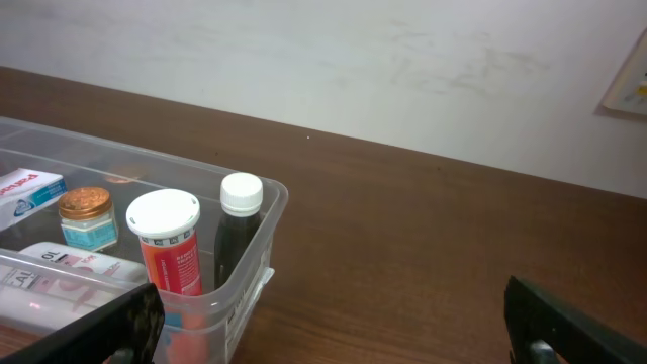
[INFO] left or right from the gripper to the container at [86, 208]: left
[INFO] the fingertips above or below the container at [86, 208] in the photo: below
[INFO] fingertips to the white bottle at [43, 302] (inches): 8.3
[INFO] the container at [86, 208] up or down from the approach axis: down
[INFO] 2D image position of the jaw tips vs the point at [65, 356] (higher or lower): higher
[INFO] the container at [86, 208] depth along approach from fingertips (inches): 6.8
